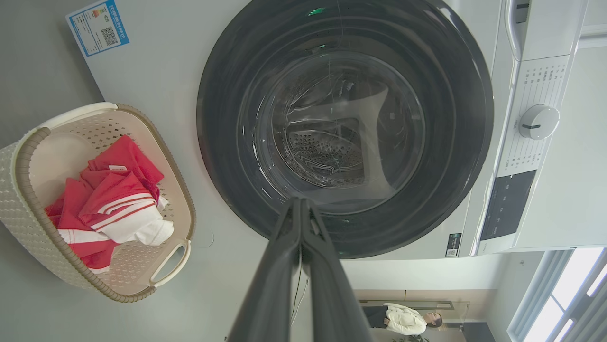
Seen from the camera, point x=454, y=91 lies at a depth of 32 centimeters.
Point x=315, y=113 is at a depth of 43 centimeters.
The depth gap between point x=462, y=134 and the farther point x=391, y=227 is 10 centimeters.
The distance between the camera and point x=80, y=234 comes out to 33 centimeters.
Point x=179, y=42 appears at a camera distance of 37 centimeters.
Going straight from point x=315, y=113 to point x=462, y=134 covers 24 centimeters.
